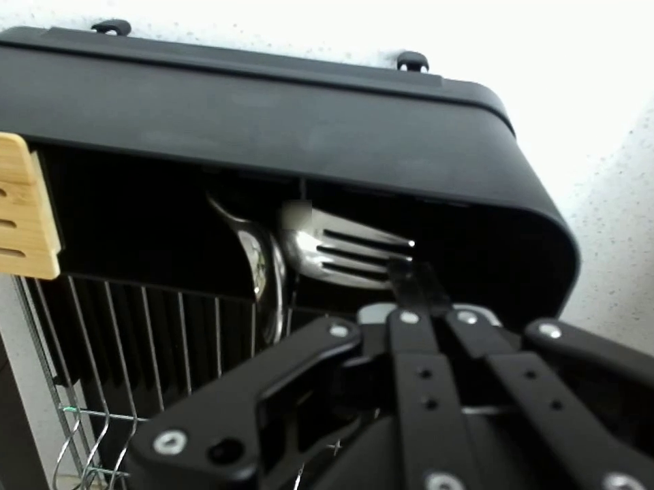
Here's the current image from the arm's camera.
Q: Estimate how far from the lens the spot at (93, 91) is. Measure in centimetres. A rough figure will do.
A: About 21 centimetres.
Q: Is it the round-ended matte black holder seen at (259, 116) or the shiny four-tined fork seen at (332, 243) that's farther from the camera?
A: The round-ended matte black holder.
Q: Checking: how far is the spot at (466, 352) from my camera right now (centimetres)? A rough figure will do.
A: About 12 centimetres.
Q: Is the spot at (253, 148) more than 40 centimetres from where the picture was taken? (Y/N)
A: N.
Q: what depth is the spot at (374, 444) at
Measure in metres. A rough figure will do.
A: About 0.09 metres.
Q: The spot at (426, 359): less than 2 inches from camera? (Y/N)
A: N.
